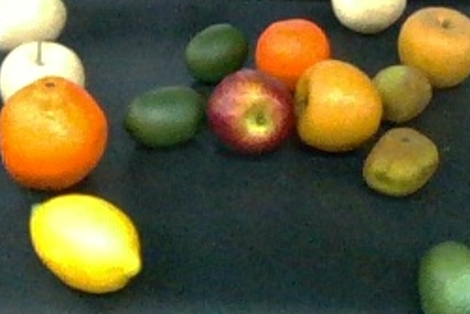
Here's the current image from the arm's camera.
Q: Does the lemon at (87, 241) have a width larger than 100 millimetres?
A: nope
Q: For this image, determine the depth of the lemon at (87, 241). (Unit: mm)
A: Around 569 millimetres.
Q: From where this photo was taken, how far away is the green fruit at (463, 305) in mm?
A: Depth: 530 millimetres.
